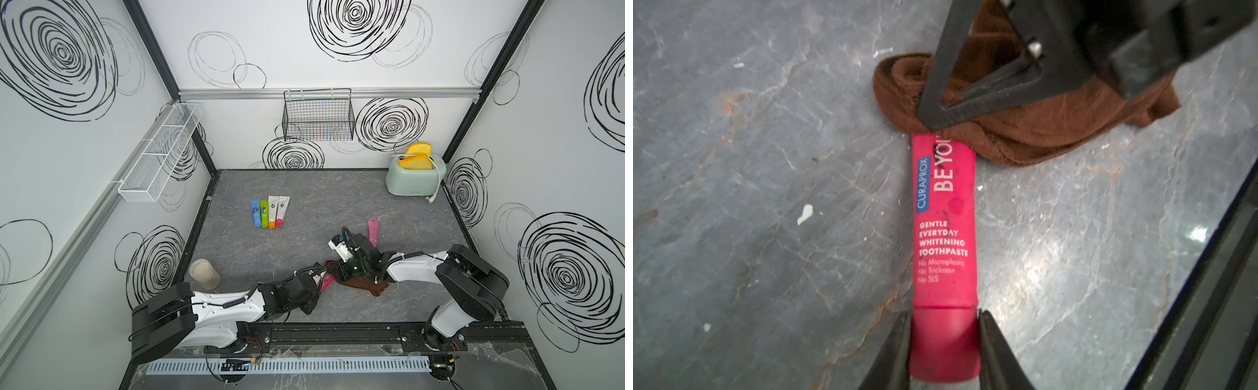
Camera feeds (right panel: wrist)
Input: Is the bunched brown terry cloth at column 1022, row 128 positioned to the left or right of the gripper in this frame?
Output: right
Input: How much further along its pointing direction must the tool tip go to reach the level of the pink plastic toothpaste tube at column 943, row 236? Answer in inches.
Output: 0.6 in
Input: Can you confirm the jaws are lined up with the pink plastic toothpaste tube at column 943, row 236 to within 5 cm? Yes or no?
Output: yes
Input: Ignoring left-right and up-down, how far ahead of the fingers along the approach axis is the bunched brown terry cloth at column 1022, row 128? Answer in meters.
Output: 0.063 m
